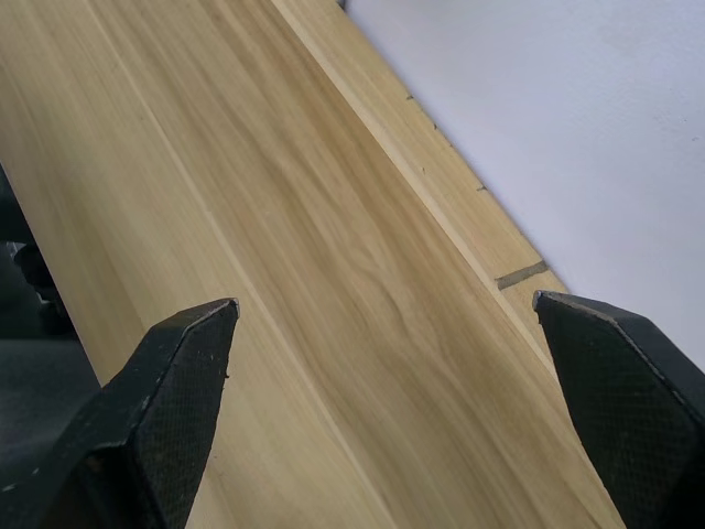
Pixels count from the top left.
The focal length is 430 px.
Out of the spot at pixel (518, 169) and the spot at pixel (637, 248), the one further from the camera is the spot at pixel (518, 169).
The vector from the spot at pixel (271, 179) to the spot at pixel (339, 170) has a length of 4.9 centimeters.
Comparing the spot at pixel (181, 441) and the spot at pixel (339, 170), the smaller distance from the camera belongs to the spot at pixel (181, 441).
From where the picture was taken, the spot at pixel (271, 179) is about 30.0 centimeters away.
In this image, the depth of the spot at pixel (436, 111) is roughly 33.6 centimeters.
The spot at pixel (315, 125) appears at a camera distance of 32.3 centimeters.
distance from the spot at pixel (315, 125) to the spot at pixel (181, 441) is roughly 28.7 centimeters
